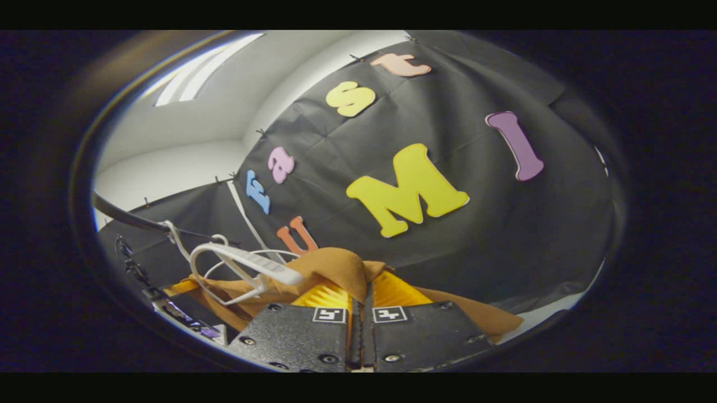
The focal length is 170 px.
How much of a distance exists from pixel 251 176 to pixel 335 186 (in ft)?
2.134

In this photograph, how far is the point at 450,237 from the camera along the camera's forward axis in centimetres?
50.5

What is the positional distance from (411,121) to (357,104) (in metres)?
0.209

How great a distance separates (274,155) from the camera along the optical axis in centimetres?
74.9

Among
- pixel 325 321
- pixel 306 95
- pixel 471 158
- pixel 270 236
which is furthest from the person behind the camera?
pixel 270 236

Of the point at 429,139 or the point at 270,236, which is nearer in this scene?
the point at 429,139

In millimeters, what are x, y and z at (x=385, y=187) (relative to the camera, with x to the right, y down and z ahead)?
(87, -103, 547)

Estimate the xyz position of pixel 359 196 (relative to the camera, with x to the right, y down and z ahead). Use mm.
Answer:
(3, -76, 610)

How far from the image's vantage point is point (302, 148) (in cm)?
65.4

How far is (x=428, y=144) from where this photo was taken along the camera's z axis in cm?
41.7

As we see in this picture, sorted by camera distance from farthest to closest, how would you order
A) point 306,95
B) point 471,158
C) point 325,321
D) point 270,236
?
point 270,236 > point 306,95 > point 471,158 > point 325,321

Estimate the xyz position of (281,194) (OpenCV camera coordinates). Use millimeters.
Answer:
(-412, -123, 829)

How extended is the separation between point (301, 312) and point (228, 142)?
208.1cm

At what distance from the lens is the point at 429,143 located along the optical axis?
41.4 centimetres

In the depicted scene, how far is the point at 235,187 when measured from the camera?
97.5 centimetres

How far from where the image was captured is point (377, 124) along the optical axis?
0.462 m

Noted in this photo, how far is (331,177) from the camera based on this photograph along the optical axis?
641 millimetres

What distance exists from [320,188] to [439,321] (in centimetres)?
68.9

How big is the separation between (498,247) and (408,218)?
0.368 m

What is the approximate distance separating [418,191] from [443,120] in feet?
0.899

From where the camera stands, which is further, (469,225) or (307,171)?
(307,171)

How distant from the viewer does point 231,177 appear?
94.9 cm

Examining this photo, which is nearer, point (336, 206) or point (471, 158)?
point (471, 158)
